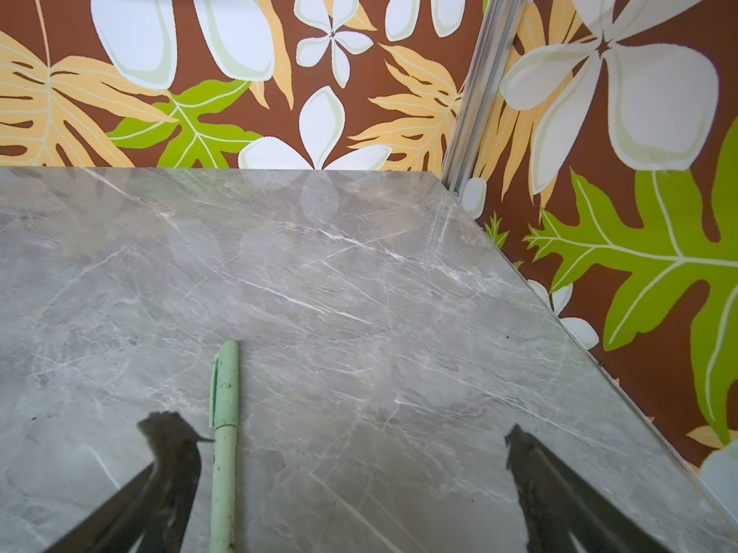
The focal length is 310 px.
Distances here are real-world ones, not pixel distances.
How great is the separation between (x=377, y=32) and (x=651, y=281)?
15.07 inches

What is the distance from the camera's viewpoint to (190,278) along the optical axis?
26.9 cm

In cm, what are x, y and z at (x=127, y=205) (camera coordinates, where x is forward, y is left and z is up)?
(33.5, 27.3, 7.5)

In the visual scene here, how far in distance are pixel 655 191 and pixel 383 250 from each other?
0.763 feet

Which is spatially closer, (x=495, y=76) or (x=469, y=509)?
(x=469, y=509)

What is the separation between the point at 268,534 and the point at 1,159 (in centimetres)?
52.7

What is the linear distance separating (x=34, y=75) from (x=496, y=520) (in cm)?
57.4

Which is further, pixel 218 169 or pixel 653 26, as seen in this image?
pixel 218 169

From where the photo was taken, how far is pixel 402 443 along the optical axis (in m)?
0.20

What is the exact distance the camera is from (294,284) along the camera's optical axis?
11.11 inches

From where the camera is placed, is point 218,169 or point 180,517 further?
point 218,169

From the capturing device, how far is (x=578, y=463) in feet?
0.67

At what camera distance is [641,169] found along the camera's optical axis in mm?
275

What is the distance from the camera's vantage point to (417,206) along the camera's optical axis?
0.42m

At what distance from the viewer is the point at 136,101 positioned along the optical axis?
0.36 m

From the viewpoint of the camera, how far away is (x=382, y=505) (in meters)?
0.17

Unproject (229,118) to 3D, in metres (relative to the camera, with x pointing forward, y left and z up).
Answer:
(0.400, 0.186, 0.196)
